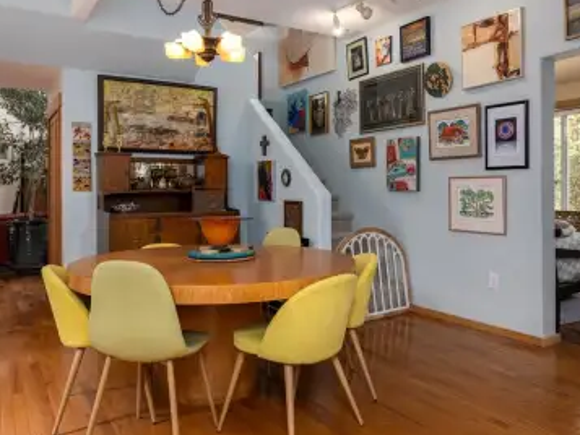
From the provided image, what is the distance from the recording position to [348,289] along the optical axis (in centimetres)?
223

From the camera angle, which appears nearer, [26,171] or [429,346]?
[429,346]

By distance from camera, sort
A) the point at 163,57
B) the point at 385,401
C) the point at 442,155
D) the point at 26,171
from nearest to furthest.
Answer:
the point at 385,401 → the point at 442,155 → the point at 163,57 → the point at 26,171

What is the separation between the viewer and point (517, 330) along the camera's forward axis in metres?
4.07

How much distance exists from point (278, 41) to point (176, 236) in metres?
2.96

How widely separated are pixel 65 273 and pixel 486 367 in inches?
103

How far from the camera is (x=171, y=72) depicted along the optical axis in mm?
5753

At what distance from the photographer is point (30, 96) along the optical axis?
7924mm

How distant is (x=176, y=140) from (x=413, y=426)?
432cm

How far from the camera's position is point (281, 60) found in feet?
21.6

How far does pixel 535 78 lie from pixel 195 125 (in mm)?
3681

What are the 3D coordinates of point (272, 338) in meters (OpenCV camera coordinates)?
(-0.08, 0.51, 2.21)

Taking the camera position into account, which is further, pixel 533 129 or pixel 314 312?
pixel 533 129

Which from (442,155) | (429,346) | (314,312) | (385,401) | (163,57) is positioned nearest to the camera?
(314,312)

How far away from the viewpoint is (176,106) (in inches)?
233

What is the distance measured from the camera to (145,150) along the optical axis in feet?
18.9

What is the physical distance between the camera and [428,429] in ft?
8.27

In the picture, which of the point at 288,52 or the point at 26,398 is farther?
the point at 288,52

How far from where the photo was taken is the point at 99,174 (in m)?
5.37

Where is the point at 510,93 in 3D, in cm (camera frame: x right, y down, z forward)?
(173, -98, 403)

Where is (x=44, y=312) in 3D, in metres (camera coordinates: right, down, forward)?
(-2.31, 0.89, 4.92)

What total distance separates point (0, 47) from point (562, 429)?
523 cm

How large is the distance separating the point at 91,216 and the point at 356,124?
9.92 ft
